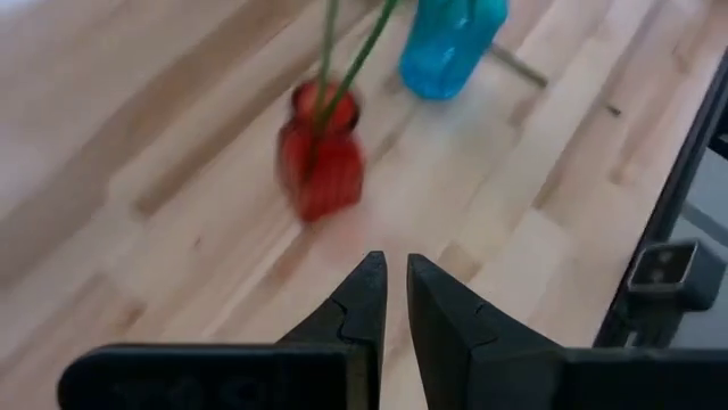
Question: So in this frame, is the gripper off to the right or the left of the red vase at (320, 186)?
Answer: right

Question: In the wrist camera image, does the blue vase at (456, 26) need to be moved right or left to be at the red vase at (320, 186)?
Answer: left

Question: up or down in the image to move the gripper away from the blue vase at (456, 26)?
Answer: down

